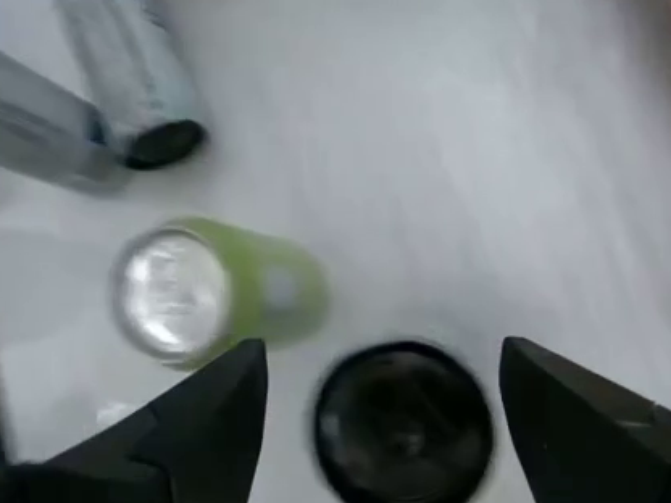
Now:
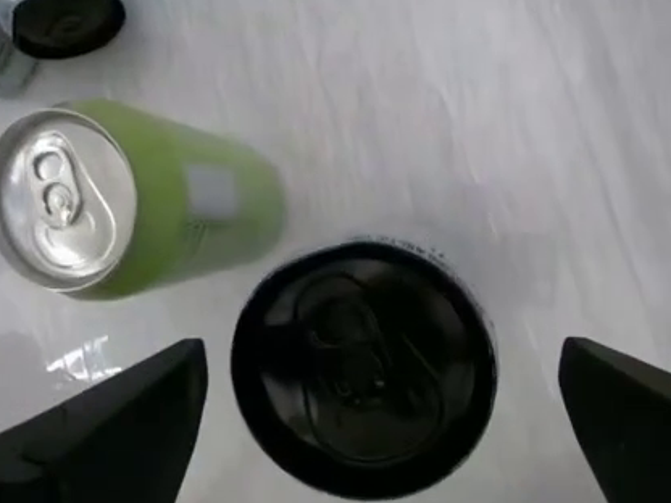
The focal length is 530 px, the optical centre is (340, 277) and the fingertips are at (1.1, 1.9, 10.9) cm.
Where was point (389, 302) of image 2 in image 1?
[419, 383]
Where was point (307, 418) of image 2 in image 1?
[359, 465]
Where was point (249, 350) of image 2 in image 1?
[318, 415]
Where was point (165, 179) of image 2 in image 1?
[246, 280]
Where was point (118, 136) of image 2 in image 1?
[218, 248]
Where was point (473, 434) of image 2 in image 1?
[474, 482]
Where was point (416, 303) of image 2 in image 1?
[439, 385]
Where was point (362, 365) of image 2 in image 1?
[398, 425]
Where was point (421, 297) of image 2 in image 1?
[443, 381]
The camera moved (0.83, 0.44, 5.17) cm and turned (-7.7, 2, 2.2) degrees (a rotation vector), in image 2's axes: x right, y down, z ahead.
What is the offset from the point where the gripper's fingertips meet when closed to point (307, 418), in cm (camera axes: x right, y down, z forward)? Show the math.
In image 1: (359, 465)
Lens distortion: small
With the camera's turn undone = (359, 465) rotated by (7.7, -2, -2.2) degrees = (346, 387)
Disparity in x = 346 − 307 = 39 px
Pixels from centre = 346 − 340 = 6 px
Depth = (focal length × move right − pixels from centre × move ahead) ÷ disparity = (530 × 0.83 − 6 × 5.17) ÷ 39 = (439.9 − 31.02) ÷ 39 = 408.88 ÷ 39 = 10.5 cm
Right of the camera = (x − centre x) × depth ÷ focal length = (307 − 340) × 10.5 ÷ 530 = -0.7 cm
Down from the camera = (y − centre y) × depth ÷ focal length = (418 − 277) × 10.5 ÷ 530 = 2.8 cm
From the fingertips = (right, down, depth) − fingertips = (-0.7, 2.8, 10.5) − (1.1, 1.9, 10.9) = (-1.8, 0.9, -0.4) cm
Between the fingers? yes
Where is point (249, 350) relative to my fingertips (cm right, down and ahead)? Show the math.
In image 1: (318, 415)
Lens distortion: small
With the camera's turn undone = (318, 415) rotated by (7.7, -2, -2.2) degrees = (304, 342)
Disparity in x = 304 − 249 = 55 px
Pixels from centre = 304 − 340 = -36 px
Depth = (focal length × move right − pixels from centre × move ahead) ÷ disparity = (530 × 0.83 − (-36) × 5.17) ÷ 55 = (439.9 − (-186.12)) ÷ 55 = 626.02 ÷ 55 = 11.4 cm
Right of the camera = (x − centre x) × depth ÷ focal length = (249 − 340) × 11.4 ÷ 530 = -2.0 cm
Down from the camera = (y − centre y) × depth ÷ focal length = (350 − 277) × 11.4 ÷ 530 = 1.6 cm
From the fingertips = (right, down, depth) − fingertips = (-2.0, 1.6, 11.4) − (1.1, 1.9, 10.9) = (-3.1, -0.3, 0.5) cm
Between the fingers? maybe
